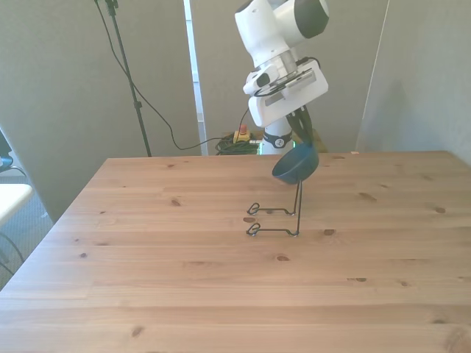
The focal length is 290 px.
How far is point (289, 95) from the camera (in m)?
0.659
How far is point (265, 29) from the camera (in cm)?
59.8
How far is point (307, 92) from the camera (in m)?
0.672
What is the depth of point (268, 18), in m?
0.597
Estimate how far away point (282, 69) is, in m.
0.621
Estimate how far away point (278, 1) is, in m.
0.806
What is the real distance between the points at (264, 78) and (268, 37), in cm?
8.2
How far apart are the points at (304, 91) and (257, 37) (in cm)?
16.1
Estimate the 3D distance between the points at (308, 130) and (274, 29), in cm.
23.7
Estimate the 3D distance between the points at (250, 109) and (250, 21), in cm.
17.9
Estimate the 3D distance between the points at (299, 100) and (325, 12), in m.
0.193
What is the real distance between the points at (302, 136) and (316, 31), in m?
0.233
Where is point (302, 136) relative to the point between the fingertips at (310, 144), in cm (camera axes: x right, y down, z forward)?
-2.2, -1.8, -1.7
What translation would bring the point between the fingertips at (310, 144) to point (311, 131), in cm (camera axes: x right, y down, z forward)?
0.0, -3.0, -1.6
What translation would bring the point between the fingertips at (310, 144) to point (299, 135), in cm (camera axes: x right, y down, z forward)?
-2.7, -2.1, -0.8
